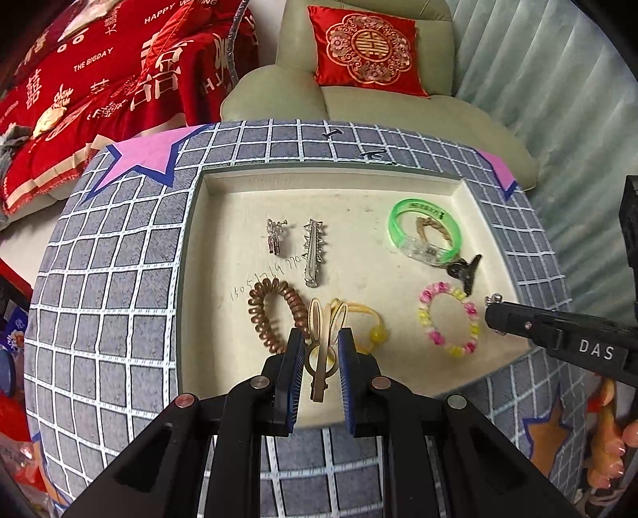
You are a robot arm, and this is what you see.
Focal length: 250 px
the beige armchair at pixel (359,104) range from camera ... 56.4 cm.
the beige armchair at pixel (359,104) → the cream tray at pixel (223,358) length ... 69.1 cm.
the cream tray at pixel (223,358) depth from viewpoint ... 15.8 cm.
